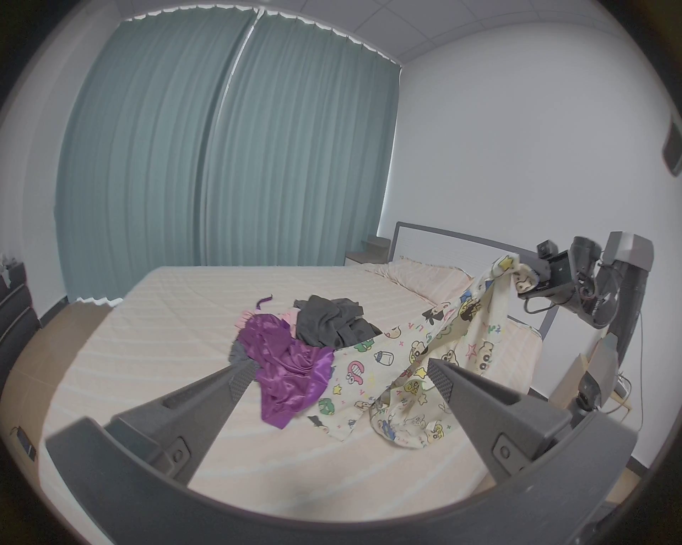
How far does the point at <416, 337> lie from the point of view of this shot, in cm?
27.4 cm.

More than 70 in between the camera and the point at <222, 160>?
no

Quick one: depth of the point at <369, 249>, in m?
About 2.065 m from the camera.

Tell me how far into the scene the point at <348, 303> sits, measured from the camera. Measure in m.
0.889 m.

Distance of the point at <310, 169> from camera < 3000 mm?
yes

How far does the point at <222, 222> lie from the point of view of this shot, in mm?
I'd say 1271 mm.

